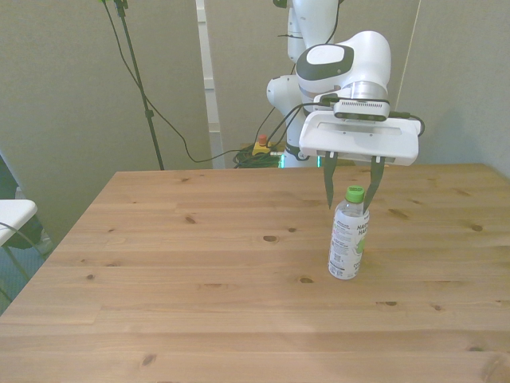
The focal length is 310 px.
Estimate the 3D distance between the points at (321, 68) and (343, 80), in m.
0.046
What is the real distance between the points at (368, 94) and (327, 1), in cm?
28.0
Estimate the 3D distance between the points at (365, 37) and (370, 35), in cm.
1.1
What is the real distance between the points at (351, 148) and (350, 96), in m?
0.092
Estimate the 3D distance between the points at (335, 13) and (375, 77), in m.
0.247
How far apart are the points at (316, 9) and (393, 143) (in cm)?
36.6
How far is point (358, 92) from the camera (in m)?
0.540
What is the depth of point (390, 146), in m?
0.521
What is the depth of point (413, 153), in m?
0.509
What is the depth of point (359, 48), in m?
0.573
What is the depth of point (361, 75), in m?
0.554
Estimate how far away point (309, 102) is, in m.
0.646
